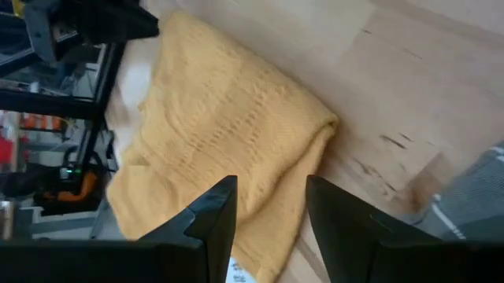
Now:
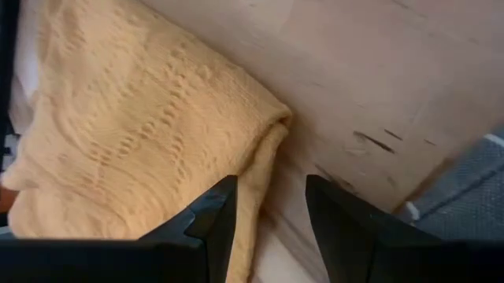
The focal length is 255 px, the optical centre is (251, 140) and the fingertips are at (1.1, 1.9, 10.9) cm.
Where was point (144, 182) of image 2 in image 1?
[224, 165]
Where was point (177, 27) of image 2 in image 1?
[262, 60]
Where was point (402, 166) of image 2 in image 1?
[411, 158]
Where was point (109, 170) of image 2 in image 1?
[200, 154]
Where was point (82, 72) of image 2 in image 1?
[185, 85]
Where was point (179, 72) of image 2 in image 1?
[263, 89]
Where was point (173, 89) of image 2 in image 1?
[257, 100]
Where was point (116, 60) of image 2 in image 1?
[216, 78]
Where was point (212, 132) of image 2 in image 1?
[280, 129]
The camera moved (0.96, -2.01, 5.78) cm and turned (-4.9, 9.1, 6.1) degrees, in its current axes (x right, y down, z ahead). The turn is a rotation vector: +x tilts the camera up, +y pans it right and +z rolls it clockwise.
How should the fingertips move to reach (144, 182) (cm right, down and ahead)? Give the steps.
Same point in image 1: (224, 165)
Lens distortion: small
Corrected for the turn = (224, 165) rotated by (4.9, -9.1, -6.1) degrees = (184, 149)
Parallax in x = 184 - 144 = 40 px
Pixels from centre = 184 - 251 = -67 px
Depth = (focal length * move right - pixels from centre * move ahead) / parallax = (255 * 0.96 - (-67) * 5.78) / 40 = (244.8 - (-387.26)) / 40 = 632.06 / 40 = 15.8 cm
Right of the camera = (x - centre x) * depth / focal length = (144 - 251) * 15.8 / 255 = -6.6 cm
Down from the camera = (y - centre y) * depth / focal length = (182 - 140) * 15.8 / 255 = 2.6 cm
From the fingertips = (right, down, depth) - fingertips = (-6.6, 2.6, 15.8) - (1.1, 1.9, 10.9) = (-7.7, 0.7, 4.9) cm
Between the fingers? no
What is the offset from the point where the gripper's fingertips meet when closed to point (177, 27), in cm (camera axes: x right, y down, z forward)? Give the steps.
Same point in image 1: (262, 60)
Lens distortion: small
Corrected for the turn = (262, 60) rotated by (4.9, -9.1, -6.1) degrees = (211, 36)
Parallax in x = 211 - 177 = 34 px
Pixels from centre = 211 - 251 = -40 px
Depth = (focal length * move right - pixels from centre * move ahead) / parallax = (255 * 0.96 - (-40) * 5.78) / 34 = (244.8 - (-231.2)) / 34 = 476 / 34 = 14.0 cm
Right of the camera = (x - centre x) * depth / focal length = (177 - 251) * 14.0 / 255 = -4.1 cm
Down from the camera = (y - centre y) * depth / focal length = (27 - 140) * 14.0 / 255 = -6.2 cm
From the fingertips = (right, down, depth) - fingertips = (-4.1, -6.2, 14.0) - (1.1, 1.9, 10.9) = (-5.2, -8.1, 3.1) cm
Between the fingers? no
